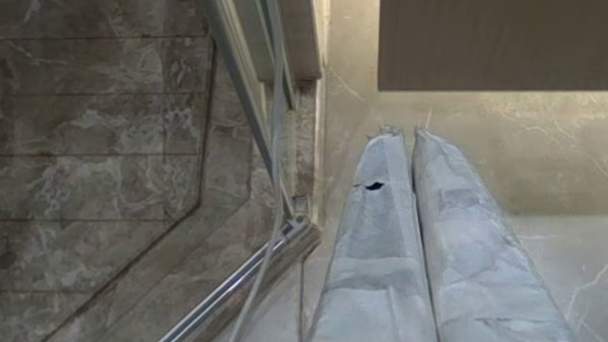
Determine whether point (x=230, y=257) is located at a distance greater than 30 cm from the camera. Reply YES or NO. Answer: YES
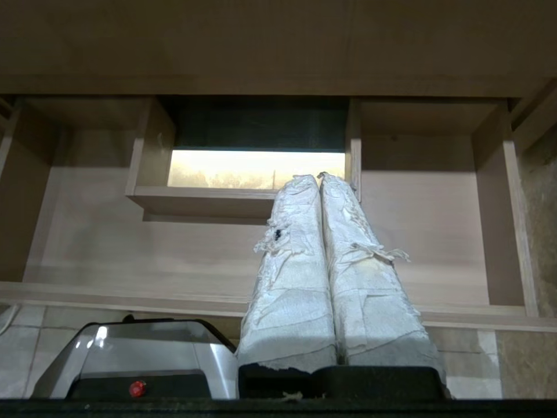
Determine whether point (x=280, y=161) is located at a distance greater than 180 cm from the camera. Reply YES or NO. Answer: NO
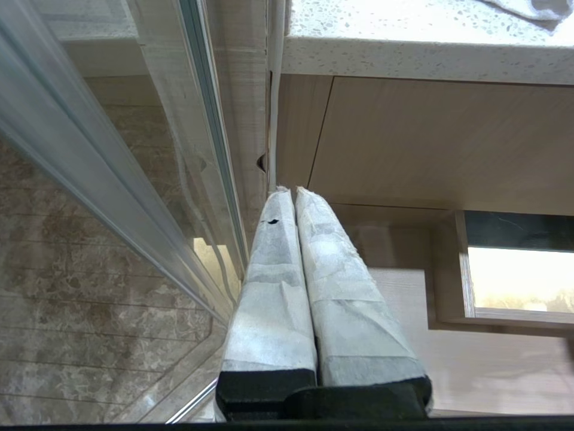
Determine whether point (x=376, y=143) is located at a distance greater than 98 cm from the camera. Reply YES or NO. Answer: NO
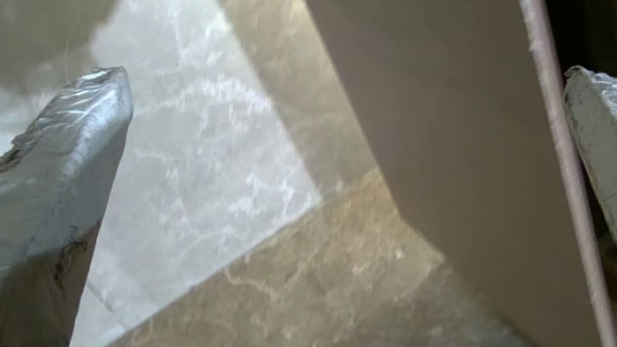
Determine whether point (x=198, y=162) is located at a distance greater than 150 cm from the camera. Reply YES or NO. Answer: NO
